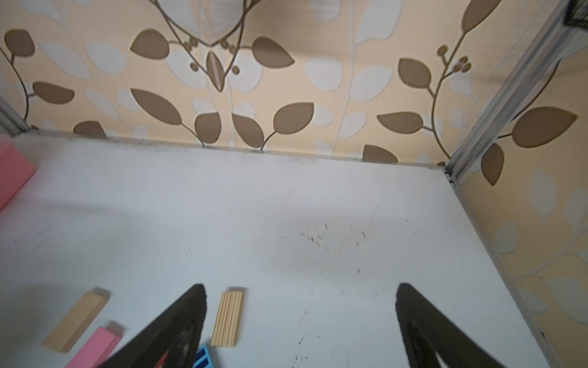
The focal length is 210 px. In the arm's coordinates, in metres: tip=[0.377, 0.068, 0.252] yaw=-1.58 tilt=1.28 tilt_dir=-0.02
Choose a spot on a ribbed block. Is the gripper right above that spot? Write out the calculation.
Ribbed block: pixel (228, 317)
Spot straight below the gripper: below the image
Error right in the image ~ -0.094 m
Error up in the image ~ 0.054 m
Image right, in the arm's axes = (cos(yaw), sin(yaw)) = (cos(-1.58), sin(-1.58)) = (-0.009, -1.000)
Image up, in the arm's axes = (-sin(yaw), cos(yaw)) = (1.000, -0.009)
Move = error right * image right + error up * image up = -0.094 * (-0.009, -1.000) + 0.054 * (1.000, -0.009) = (0.055, 0.094) m
New position = tip + move = (0.377, 0.068) + (0.055, 0.094) = (0.432, 0.162) m
Length of the move = sqrt(0.055**2 + 0.094**2) = 0.109 m
Lined up (within 0.02 m)? 0.109 >= 0.02, so no
